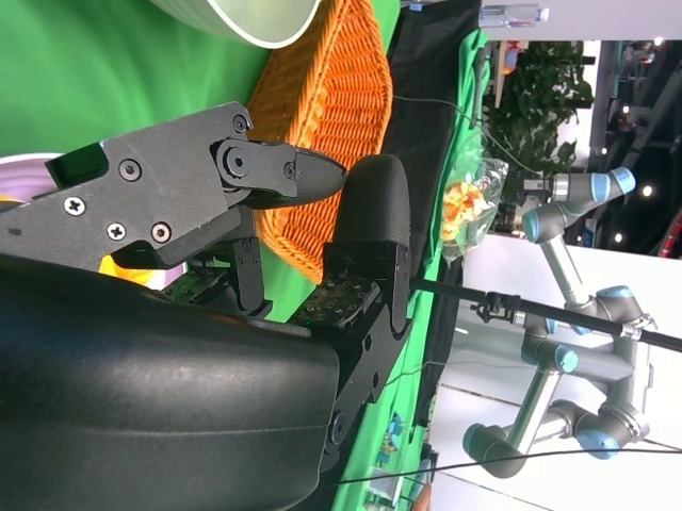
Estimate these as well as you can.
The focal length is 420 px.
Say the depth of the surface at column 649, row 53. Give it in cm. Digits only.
439.6
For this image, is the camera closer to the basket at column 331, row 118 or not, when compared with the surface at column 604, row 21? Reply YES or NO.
YES
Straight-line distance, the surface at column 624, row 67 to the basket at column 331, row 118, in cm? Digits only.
536.6
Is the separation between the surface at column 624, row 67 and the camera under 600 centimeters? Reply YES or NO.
YES
